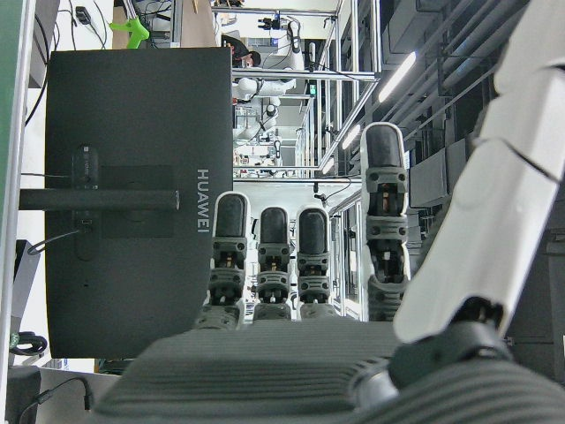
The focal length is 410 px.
Q1. What's the range from the camera to the point at [206, 99]? Roughly is fine.
A1. The point at [206, 99] sits about 69 centimetres away.

Q2. Find which of the point at [478, 308] and the point at [48, 111] lies farther from the camera.
A2. The point at [48, 111] is the more distant one.

Q3. Distance from camera to the point at [47, 268]: does it exceed 100 centimetres? Return a boolean.
A3. False

Q4. how far away is the point at [47, 268] from the point at [478, 308]
Roughly is fine.
A4. Roughly 74 centimetres.

Q5. What depth does the camera see the point at [157, 121] at? Roughly is fine.
A5. Roughly 69 centimetres from the viewpoint.

Q6. what's the real distance the point at [443, 316] to the point at [48, 111]
Roughly is fine.
A6. Just about 76 centimetres.

